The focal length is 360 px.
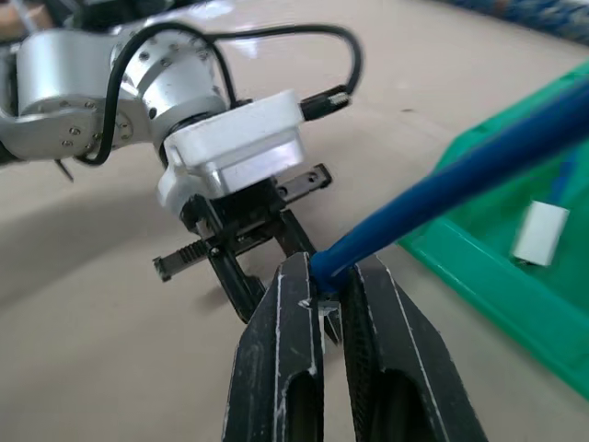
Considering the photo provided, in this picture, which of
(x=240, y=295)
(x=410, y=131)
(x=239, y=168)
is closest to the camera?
(x=239, y=168)

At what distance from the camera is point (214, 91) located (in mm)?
201

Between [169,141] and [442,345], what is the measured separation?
0.434ft

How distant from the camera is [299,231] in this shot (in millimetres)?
192

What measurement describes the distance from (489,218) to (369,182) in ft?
0.29

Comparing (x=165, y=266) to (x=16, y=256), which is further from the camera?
(x=16, y=256)

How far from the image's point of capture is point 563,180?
245 millimetres

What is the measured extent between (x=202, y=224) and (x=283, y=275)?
0.12 meters

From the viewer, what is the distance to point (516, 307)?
0.591ft

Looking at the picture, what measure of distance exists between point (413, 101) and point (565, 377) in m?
0.27

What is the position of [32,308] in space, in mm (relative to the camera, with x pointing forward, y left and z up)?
(229, 165, -55)

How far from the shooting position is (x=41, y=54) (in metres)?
0.19

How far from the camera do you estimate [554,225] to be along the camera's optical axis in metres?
0.21

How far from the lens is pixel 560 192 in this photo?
24.4cm

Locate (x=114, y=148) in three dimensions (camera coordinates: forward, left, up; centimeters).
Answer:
(22.9, 11.2, 4.6)

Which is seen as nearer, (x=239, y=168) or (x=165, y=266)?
(x=239, y=168)

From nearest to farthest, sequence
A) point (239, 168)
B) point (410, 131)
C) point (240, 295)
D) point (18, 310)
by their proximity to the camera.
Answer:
point (239, 168)
point (240, 295)
point (18, 310)
point (410, 131)

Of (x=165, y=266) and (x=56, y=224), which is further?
(x=56, y=224)

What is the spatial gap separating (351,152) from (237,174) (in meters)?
0.18

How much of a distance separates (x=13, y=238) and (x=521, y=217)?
367mm

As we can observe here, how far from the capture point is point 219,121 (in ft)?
0.45

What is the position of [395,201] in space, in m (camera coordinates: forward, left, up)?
(0.062, -0.018, 0.004)

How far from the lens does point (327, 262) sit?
0.08 m
